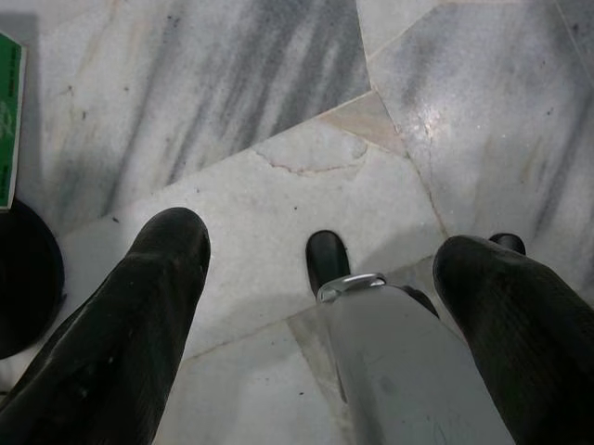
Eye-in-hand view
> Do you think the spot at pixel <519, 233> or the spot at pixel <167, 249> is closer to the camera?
The spot at pixel <167, 249>.
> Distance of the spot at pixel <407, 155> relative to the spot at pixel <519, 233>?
Approx. 0.228 metres.
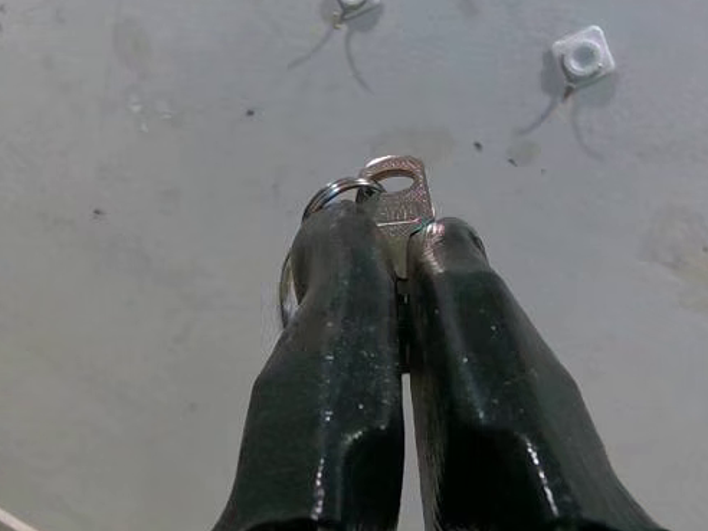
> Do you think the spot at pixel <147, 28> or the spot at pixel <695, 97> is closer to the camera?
The spot at pixel <695, 97>.
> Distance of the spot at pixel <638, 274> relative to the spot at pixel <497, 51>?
Approx. 0.238 metres.
